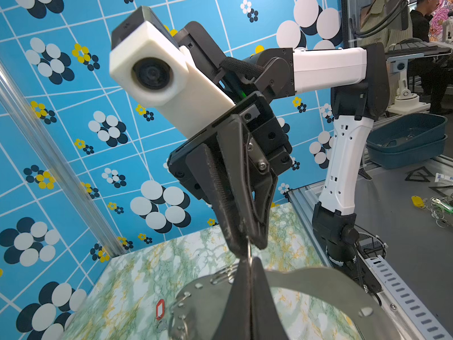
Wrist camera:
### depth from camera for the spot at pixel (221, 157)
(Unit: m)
I'd say 0.143 m.

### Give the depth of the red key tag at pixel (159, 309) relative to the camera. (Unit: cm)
Roughly 53.5 cm.

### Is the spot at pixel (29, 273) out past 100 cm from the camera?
Nope.

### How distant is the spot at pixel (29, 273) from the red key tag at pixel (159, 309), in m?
They're about 0.350 m apart.

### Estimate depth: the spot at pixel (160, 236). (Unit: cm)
The spot at pixel (160, 236) sits about 82.6 cm away.

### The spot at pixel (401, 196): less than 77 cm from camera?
Yep.

